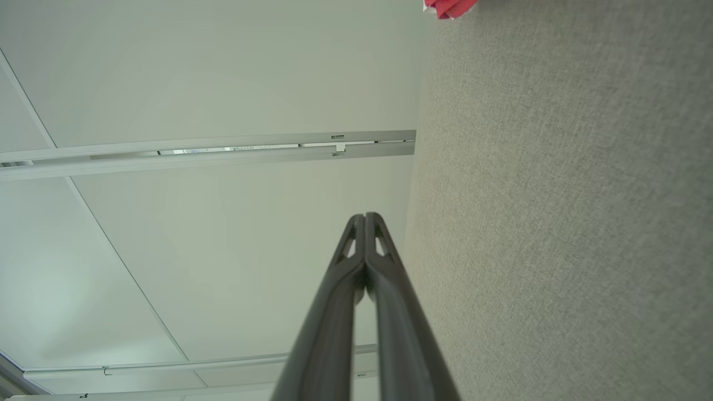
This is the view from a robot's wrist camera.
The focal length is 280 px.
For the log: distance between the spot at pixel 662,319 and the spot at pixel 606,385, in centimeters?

5.1 centimeters.

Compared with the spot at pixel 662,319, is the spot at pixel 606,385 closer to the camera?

No.

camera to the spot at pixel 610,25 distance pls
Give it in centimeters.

11.8 centimeters.

